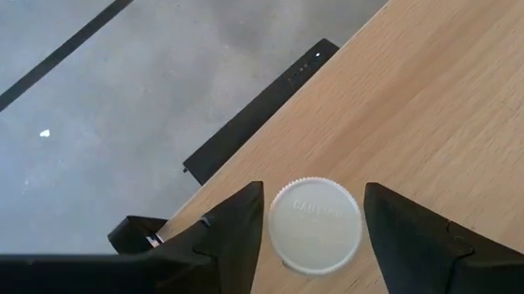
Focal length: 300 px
The real width of the pale cap at (x=316, y=226) is roughly 26 mm.
